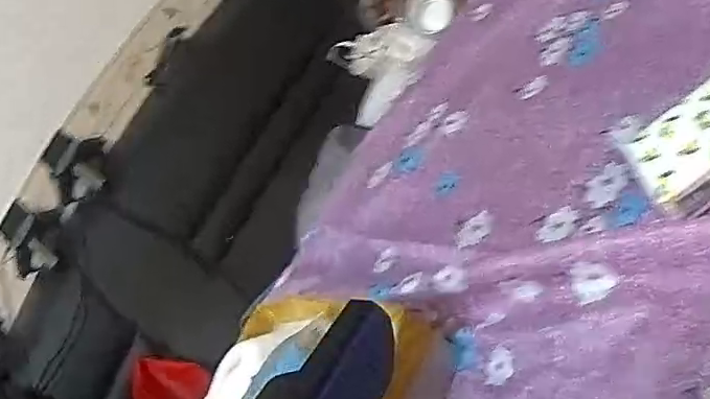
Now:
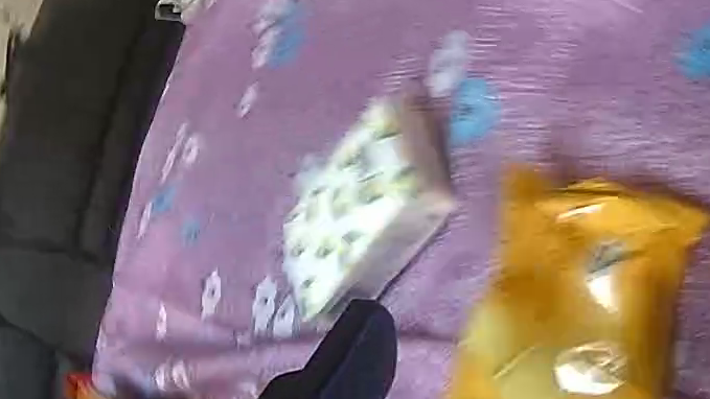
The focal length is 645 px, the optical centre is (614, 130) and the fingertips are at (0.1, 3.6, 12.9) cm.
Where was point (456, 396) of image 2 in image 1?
out of view
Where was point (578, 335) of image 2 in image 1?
out of view
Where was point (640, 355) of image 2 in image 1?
out of view
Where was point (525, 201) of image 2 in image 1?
out of view
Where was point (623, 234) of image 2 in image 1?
out of view
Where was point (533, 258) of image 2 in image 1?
out of view
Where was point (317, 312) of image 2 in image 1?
[668, 200]
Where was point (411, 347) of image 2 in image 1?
out of view
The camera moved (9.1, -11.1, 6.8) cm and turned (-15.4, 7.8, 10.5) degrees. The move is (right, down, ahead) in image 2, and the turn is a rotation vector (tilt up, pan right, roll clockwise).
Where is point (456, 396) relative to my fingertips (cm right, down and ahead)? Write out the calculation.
Match in image 1: out of view, so can't triangulate
Estimated depth ≈ 16.8 cm
Right of the camera ≈ -4.5 cm
Down from the camera ≈ 7.6 cm
Offset = (right, down, depth) - fingertips = (-4.5, 7.6, 16.8) - (0.1, 3.6, 12.9) = (-4.6, 4.0, 3.9) cm
Between the fingers? no
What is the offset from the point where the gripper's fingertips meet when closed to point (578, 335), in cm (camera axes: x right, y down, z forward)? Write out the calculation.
Match in image 1: out of view, so can't triangulate
Estimated depth ≈ 14.5 cm
Right of the camera ≈ -0.8 cm
Down from the camera ≈ 4.8 cm
Offset = (right, down, depth) - fingertips = (-0.8, 4.8, 14.5) - (0.1, 3.6, 12.9) = (-0.9, 1.2, 1.6) cm
Between the fingers? maybe
